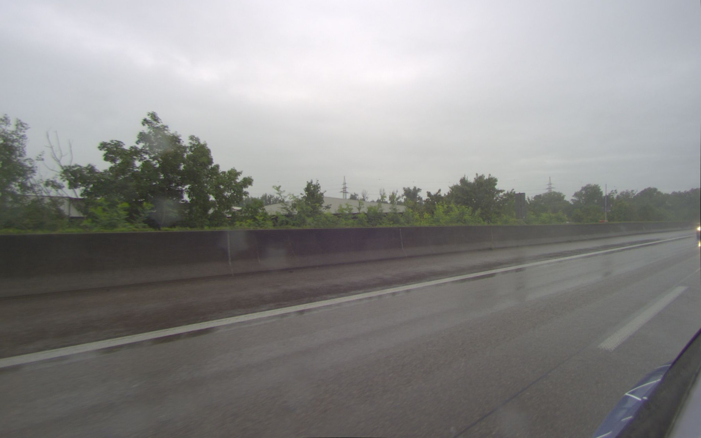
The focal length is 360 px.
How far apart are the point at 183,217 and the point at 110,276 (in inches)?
567

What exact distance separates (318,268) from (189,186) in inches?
516

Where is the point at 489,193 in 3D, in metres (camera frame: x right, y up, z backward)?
(12.64, 1.75, -31.80)

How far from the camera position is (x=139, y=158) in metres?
17.2

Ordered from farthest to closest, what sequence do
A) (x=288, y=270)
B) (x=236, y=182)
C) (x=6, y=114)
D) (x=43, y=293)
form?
(x=236, y=182), (x=6, y=114), (x=288, y=270), (x=43, y=293)

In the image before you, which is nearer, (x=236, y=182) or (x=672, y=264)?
(x=672, y=264)

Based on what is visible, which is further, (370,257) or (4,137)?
(4,137)

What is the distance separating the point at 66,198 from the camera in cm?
1310

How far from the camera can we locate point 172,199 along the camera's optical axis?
746 inches

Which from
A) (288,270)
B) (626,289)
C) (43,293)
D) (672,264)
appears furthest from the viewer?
(672,264)

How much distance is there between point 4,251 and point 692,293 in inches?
514

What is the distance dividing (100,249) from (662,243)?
27.0m

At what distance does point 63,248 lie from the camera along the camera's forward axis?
7221 millimetres

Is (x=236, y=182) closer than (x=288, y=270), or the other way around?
(x=288, y=270)

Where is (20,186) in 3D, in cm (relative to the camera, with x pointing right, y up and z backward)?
(-1131, 96, -1260)

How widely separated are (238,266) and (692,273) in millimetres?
11941

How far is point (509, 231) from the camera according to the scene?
62.7ft

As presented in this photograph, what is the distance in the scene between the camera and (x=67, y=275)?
23.6 feet

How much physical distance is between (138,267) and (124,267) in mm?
273

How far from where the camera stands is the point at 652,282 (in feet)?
27.3

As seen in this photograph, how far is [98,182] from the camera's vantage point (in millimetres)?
16905

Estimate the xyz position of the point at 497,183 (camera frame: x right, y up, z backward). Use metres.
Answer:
(13.57, 2.73, -32.46)

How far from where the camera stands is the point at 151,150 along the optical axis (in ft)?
61.4
